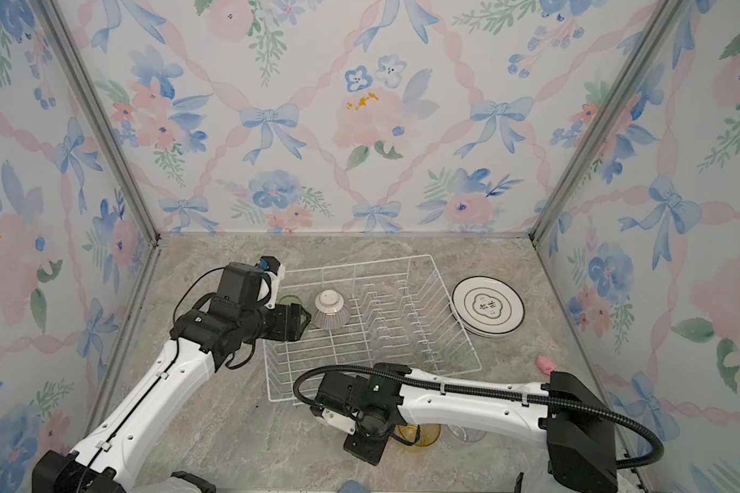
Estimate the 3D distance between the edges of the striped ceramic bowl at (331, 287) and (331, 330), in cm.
10.4
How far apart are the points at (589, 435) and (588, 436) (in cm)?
0.2
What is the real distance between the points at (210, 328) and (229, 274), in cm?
8.8
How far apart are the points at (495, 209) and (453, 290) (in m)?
0.326
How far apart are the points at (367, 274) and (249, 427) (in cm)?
51.0
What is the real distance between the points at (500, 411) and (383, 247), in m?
0.773
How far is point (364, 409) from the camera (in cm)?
57.9
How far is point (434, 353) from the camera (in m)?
0.980
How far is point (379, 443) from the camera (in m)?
0.694
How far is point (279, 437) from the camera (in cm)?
85.3
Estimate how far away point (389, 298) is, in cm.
108.4
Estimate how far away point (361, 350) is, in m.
0.988
